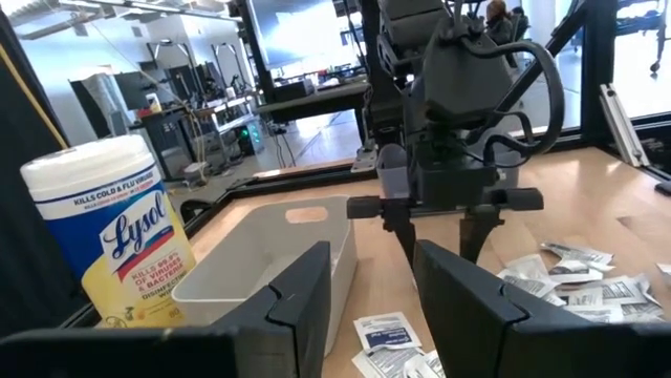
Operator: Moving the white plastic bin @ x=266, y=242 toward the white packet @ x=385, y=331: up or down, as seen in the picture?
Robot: Down
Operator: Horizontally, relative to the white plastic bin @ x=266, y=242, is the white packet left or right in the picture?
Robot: Right
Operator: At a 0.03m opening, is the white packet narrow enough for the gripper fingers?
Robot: No
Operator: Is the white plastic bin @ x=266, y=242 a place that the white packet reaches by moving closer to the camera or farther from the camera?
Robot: Farther
